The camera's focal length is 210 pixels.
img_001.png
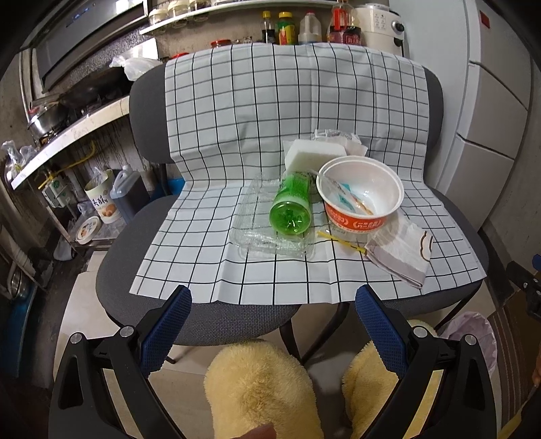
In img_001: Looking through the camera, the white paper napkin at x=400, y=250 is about 12.1 inches away.
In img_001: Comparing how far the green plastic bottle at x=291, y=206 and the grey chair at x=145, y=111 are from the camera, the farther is the grey chair.
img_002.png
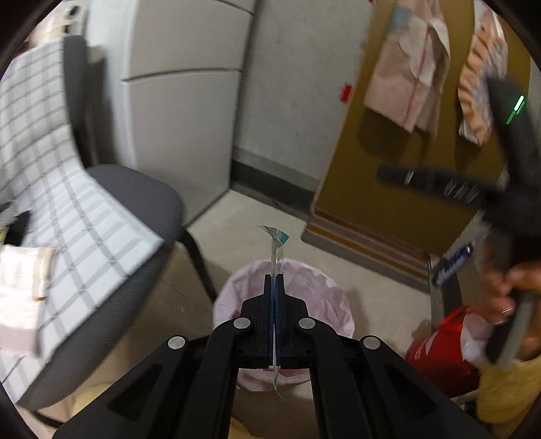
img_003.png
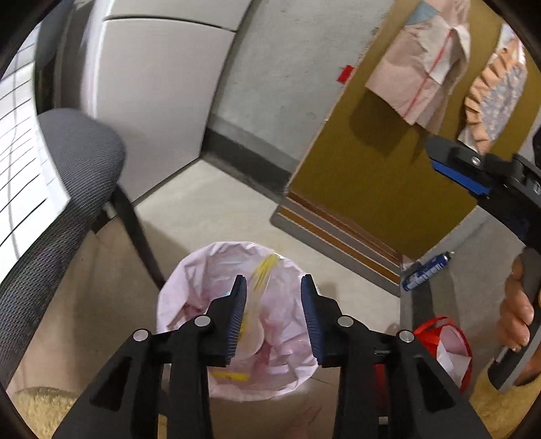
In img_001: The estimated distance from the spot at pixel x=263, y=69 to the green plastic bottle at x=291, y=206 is 12.2 inches.
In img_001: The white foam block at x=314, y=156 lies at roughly 13.6 inches from the camera.
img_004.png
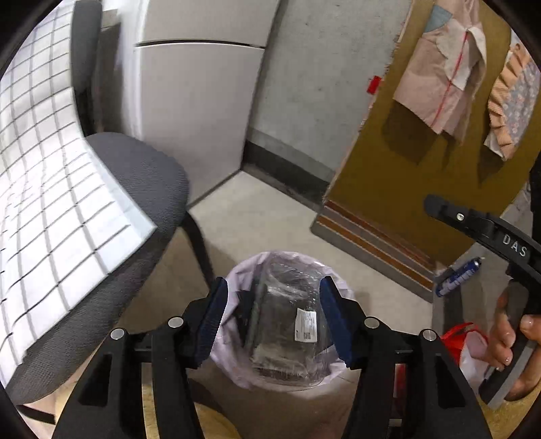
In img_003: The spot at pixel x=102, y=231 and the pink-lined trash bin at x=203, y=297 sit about 18.0 inches from each other.
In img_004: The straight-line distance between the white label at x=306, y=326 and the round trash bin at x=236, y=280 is 5.7 inches.
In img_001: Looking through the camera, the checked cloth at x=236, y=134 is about 16.5 inches away.
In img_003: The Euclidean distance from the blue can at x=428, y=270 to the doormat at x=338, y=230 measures 19.8 inches.
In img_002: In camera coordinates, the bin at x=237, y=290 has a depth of 15.5 inches.
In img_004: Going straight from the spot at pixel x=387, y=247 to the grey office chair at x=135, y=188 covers 39.7 inches.
